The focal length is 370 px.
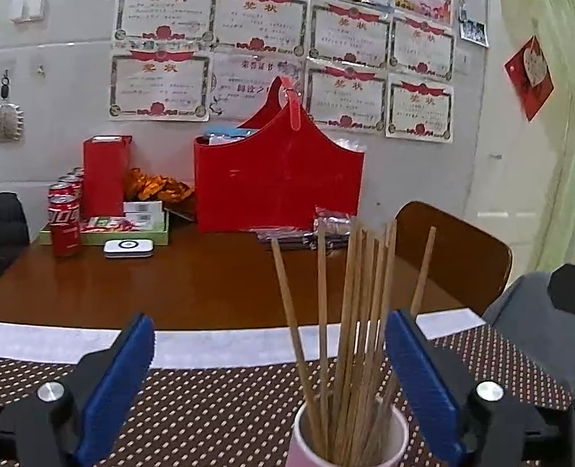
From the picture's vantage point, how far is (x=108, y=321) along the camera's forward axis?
46.9 centimetres

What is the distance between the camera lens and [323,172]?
0.88 m

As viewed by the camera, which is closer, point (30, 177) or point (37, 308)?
point (37, 308)

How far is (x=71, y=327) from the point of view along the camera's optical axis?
0.44 meters

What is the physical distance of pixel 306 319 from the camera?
0.55 metres

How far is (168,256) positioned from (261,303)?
238 millimetres

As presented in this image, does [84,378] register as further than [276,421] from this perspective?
No

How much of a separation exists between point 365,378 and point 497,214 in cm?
158.5

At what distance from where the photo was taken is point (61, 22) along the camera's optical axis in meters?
0.73

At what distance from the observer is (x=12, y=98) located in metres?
0.76

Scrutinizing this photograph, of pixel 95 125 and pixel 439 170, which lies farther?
pixel 439 170

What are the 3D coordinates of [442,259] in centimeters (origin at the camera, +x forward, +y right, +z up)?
(90.7, 40.6, -6.9)

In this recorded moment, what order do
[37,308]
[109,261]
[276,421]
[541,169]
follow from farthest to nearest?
1. [541,169]
2. [109,261]
3. [37,308]
4. [276,421]

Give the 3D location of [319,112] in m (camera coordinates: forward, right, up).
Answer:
(1.035, 0.094, 0.352)

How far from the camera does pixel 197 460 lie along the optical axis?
28.7 centimetres

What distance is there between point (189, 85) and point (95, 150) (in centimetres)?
31.1

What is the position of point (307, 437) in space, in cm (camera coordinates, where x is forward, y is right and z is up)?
(23.7, 1.6, -14.6)

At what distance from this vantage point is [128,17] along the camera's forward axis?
2.597 feet

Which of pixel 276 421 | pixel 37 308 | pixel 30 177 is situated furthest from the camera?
pixel 30 177

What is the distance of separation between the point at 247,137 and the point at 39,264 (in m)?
0.51

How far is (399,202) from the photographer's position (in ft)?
4.00

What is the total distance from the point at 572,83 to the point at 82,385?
2182 millimetres

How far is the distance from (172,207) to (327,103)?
0.53 m
